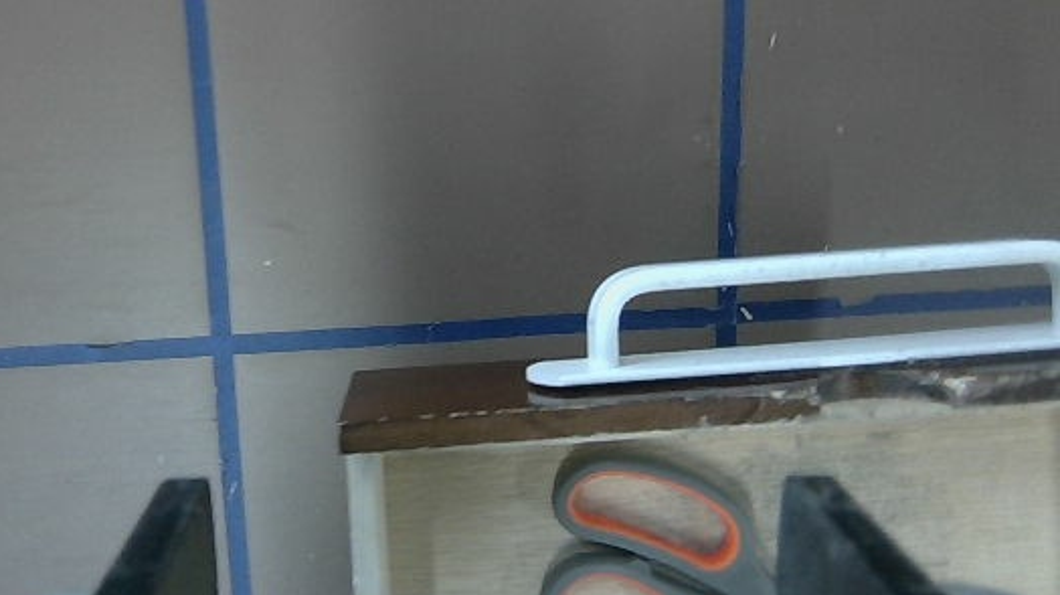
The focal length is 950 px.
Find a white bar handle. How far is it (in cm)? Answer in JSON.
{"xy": [603, 367], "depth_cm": 29.3}
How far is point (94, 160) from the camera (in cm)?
42.7
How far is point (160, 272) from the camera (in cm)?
43.7
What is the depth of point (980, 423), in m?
0.338
